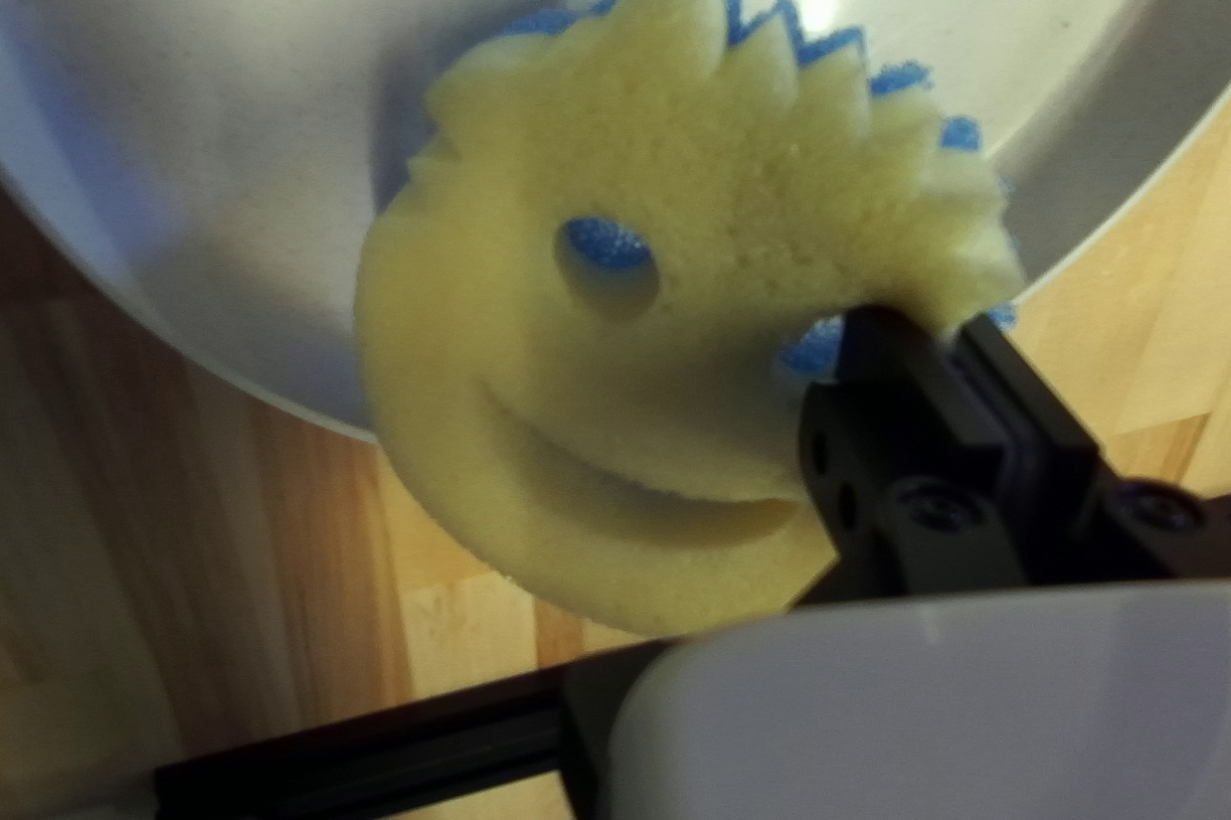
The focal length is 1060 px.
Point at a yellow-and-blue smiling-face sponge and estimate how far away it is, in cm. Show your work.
Location: (487, 340)
Opposite edges: (472, 552), (831, 35)
Span in the image = √((831 − 472)² + (552 − 35)²) = 629 px
Physical span ≈ 9.5 cm
Depth = focal length × physical span / span in the image = 1060 × 9.5 / 629 = 16.0 cm
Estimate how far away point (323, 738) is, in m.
0.285
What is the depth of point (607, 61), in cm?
13.4
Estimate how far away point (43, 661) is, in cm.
24.7
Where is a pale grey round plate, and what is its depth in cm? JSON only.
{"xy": [188, 65], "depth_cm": 17.7}
